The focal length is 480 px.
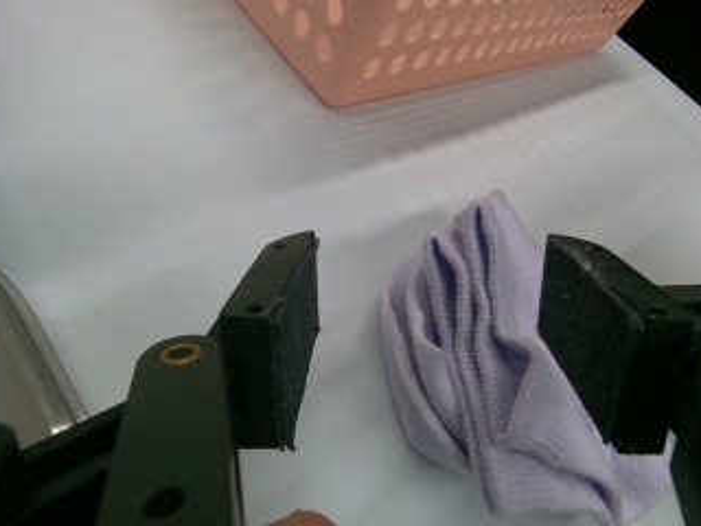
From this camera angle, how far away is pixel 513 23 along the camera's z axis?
230 mm

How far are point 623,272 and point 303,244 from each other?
6.2cm

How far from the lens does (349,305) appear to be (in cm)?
15.7

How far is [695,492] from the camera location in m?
0.064

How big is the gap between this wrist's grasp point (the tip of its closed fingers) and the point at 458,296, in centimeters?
4.6

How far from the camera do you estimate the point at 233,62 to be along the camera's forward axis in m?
0.201

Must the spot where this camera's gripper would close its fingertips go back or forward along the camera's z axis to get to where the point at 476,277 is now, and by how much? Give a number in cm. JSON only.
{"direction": "forward", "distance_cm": 4.3}

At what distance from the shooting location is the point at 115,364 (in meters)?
0.124

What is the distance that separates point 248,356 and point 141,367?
0.048 ft

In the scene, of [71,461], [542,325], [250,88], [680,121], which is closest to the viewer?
[71,461]

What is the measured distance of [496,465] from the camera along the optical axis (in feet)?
0.413

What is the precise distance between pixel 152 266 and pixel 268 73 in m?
0.105

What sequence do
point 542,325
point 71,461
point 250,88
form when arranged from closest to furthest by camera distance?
point 71,461 → point 542,325 → point 250,88

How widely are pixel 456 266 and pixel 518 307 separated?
0.024 meters

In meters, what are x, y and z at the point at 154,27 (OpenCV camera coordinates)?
(-0.079, -0.095, 0.196)

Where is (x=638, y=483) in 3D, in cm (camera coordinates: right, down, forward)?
(8.5, 6.5, 13.3)

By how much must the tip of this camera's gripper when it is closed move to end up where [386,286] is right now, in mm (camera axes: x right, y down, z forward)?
(-5, 6, 55)

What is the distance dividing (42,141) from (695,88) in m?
0.530

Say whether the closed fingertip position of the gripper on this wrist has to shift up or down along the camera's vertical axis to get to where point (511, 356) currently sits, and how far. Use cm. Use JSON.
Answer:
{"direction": "down", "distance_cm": 2.7}

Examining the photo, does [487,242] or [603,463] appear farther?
[487,242]

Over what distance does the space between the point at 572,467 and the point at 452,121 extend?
0.167 m

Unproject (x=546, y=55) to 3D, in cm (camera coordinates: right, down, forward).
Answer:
(12.6, -13.3, 29.6)

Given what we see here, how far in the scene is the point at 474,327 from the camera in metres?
0.149

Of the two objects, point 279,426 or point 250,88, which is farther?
point 250,88

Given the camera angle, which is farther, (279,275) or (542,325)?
(542,325)

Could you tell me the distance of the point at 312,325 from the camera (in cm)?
10.8

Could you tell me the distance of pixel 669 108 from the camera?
1.100 feet
